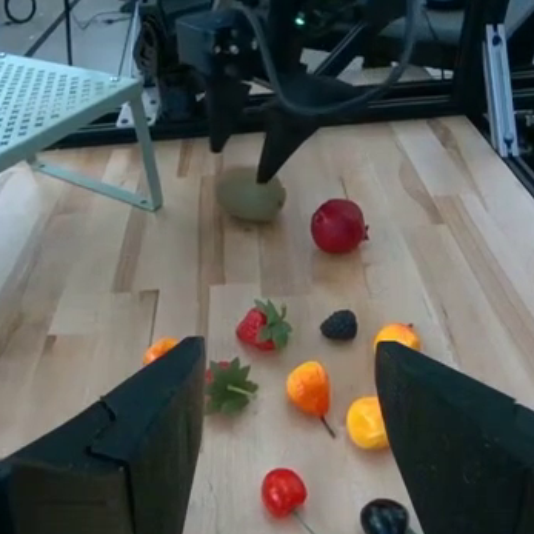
Sideways distance, fingertips to the dark berry at pixel (x=339, y=328)? Use centimetres. Round it. Answer in JSON. Count right as positive.
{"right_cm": 6}

How far is the red fruit at pixel (x=339, y=230) from where the fingertips are? Use centimetres. Round it. Answer in JSON.
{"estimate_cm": 33}

Estimate how much forward motion is left before the fingertips come level with the kiwi. Use centimetres. Round it. Answer in JSON.
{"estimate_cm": 37}

Distance the end effector must still advance to come level with the dark berry at pixel (x=339, y=328)? Use centimetres. Round it. Answer in JSON.
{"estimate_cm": 23}

